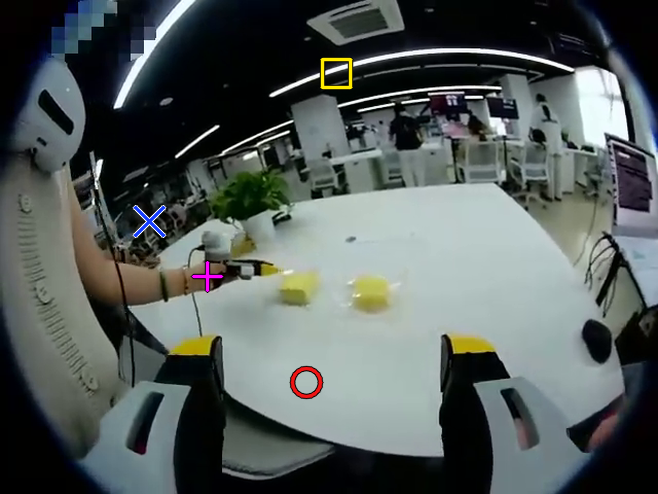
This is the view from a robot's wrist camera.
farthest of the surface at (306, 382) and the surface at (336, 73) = surface at (336, 73)
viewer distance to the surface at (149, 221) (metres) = 4.175
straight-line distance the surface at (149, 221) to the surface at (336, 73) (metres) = 5.968
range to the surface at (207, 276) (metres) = 0.439
